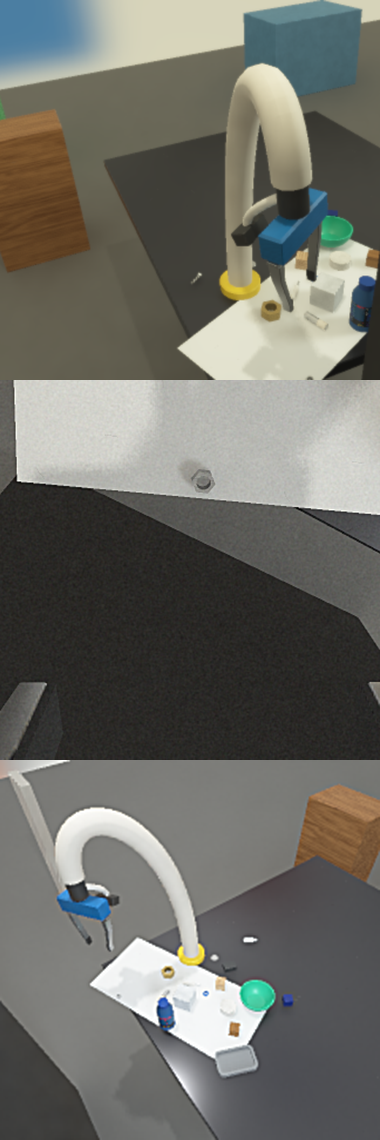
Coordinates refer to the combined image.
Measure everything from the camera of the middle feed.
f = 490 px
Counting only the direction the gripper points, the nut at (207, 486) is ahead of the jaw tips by 21.0 centimetres.
